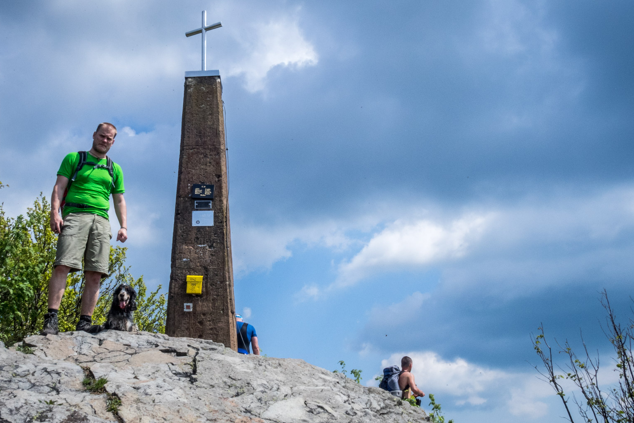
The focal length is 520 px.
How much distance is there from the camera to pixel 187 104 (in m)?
7.76

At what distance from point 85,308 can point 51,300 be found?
1.30 feet

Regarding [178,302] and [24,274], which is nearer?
[178,302]

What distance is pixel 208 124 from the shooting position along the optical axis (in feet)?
24.9

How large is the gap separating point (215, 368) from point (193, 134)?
12.3 ft

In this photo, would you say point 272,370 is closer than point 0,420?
No

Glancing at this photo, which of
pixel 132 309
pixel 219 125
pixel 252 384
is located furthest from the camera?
pixel 219 125

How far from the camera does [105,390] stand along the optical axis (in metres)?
4.11

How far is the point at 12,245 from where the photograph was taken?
408 inches

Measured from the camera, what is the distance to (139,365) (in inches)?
188

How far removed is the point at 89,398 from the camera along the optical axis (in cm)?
394

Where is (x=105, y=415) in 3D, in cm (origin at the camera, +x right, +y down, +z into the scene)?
(-157, 151, 375)

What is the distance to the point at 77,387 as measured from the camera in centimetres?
408

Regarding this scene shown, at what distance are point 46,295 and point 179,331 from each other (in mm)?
5507

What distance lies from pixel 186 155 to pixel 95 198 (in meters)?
2.07

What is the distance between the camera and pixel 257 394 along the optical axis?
4.75 meters

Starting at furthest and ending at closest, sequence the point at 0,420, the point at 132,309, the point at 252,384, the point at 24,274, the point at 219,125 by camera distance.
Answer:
the point at 24,274, the point at 219,125, the point at 132,309, the point at 252,384, the point at 0,420

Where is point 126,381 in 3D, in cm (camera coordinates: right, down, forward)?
(-164, 146, 436)

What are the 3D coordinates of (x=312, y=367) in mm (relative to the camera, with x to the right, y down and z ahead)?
(-54, 1796, 5901)

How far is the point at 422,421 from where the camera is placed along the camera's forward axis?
5625 millimetres

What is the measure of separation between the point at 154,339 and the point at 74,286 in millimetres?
6854

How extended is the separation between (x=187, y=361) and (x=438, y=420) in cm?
427
